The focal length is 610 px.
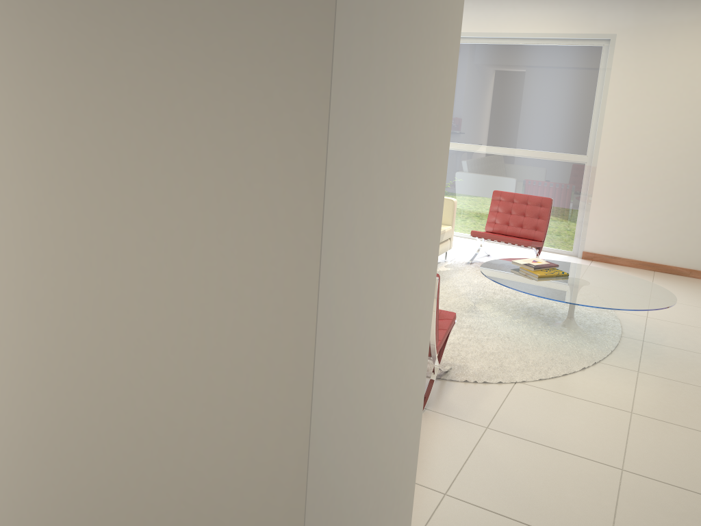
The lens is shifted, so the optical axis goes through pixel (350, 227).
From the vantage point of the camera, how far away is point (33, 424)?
1993 millimetres

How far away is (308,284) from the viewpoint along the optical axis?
139 centimetres

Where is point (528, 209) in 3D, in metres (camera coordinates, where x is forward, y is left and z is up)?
(6.97, -2.05, 0.20)

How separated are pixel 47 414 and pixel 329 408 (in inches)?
40.2

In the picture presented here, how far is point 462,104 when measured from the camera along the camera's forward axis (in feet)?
26.6

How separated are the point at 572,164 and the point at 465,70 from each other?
6.06 ft

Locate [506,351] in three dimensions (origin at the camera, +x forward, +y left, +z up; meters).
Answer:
(4.47, -1.15, -0.91)

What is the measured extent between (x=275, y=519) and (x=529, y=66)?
711 cm

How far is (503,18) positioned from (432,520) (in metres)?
6.54

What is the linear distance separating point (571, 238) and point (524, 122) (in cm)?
159

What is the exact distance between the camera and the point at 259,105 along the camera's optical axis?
4.55 ft

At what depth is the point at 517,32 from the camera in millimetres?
7568

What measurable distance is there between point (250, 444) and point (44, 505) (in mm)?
984

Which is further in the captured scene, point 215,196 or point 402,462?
point 402,462

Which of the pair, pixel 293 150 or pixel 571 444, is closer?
pixel 293 150

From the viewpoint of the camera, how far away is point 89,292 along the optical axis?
5.79ft

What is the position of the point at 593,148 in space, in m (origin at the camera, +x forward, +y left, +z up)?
(7.40, -2.96, 0.96)

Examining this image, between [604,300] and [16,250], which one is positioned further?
[604,300]

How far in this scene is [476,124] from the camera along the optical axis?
804cm

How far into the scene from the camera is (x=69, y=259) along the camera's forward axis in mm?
1783

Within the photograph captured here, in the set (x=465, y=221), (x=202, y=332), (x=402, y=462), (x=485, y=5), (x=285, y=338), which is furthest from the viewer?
(x=465, y=221)

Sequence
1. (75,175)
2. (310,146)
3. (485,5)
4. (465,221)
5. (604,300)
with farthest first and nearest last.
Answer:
(465,221), (485,5), (604,300), (75,175), (310,146)

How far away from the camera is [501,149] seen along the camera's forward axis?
793 centimetres
